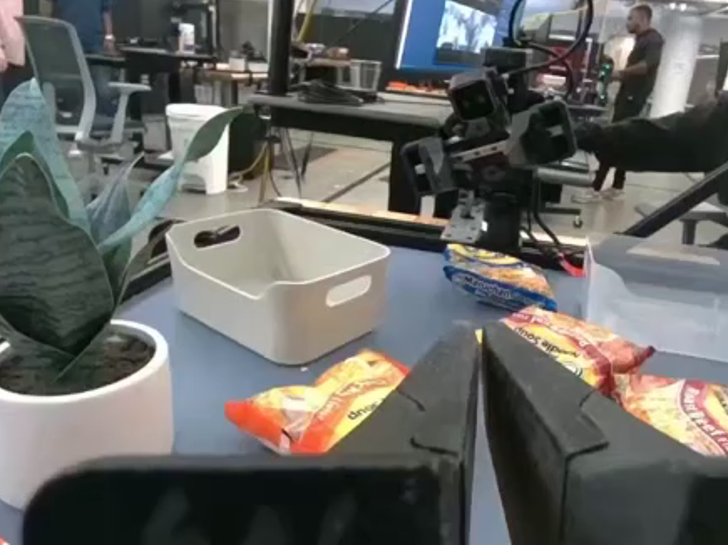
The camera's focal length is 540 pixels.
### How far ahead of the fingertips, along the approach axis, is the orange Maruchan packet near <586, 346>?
31.1 centimetres

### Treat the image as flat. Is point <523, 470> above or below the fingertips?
below

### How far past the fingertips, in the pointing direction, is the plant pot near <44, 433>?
13.4 centimetres

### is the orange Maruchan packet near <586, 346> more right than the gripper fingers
yep

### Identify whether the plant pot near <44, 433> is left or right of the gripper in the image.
left

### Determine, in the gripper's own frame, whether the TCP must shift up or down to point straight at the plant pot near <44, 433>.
down

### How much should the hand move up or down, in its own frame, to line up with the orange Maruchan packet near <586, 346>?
down: 18.2 centimetres

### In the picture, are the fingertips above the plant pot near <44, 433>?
yep

